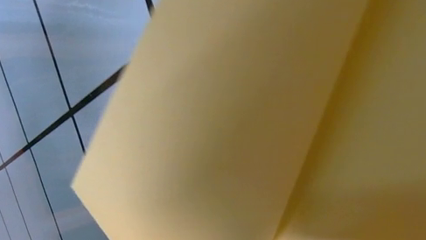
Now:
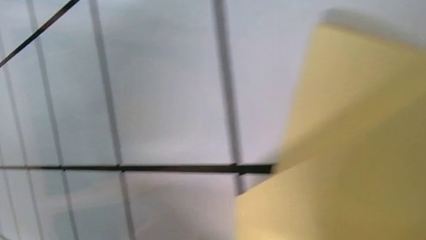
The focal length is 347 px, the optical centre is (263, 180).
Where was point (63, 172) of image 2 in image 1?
[30, 149]
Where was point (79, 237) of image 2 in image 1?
[55, 214]
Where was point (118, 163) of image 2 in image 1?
[68, 107]
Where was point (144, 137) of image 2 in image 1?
[82, 63]
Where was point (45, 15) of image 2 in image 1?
out of view
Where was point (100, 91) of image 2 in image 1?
[40, 38]
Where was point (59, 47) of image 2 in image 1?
[1, 13]
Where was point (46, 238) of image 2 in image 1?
[32, 233]
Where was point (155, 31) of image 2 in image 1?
out of view
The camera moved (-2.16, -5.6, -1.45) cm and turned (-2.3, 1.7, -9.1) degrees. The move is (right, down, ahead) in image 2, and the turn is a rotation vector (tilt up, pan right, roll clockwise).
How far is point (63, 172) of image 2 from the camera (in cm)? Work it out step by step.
Same point in image 1: (30, 149)
Lens distortion: small
Corrected for the turn = (30, 149) rotated by (2.3, -1.7, 9.1) degrees = (22, 96)
Parallax in y = 96 - 172 = -76 px
Pixels from centre = 96 - 180 = -84 px
Depth = (focal length × move down - pixels from centre × move ahead) / parallax = (347 × (-5.6) - (-84) × (-1.45)) / (-76) = (-1943.2 - 121.8) / (-76) = -2065 / (-76) = 27.2 cm
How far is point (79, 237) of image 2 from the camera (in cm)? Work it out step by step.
Same point in image 1: (55, 214)
Lens distortion: small
Corrected for the turn = (55, 214) rotated by (2.3, -1.7, 9.1) degrees = (39, 166)
Parallax in y = 166 - 237 = -71 px
Pixels from centre = 166 - 180 = -14 px
Depth = (focal length × move down - pixels from centre × move ahead) / parallax = (347 × (-5.6) - (-14) × (-1.45)) / (-71) = (-1943.2 - 20.3) / (-71) = -1963.5 / (-71) = 27.7 cm
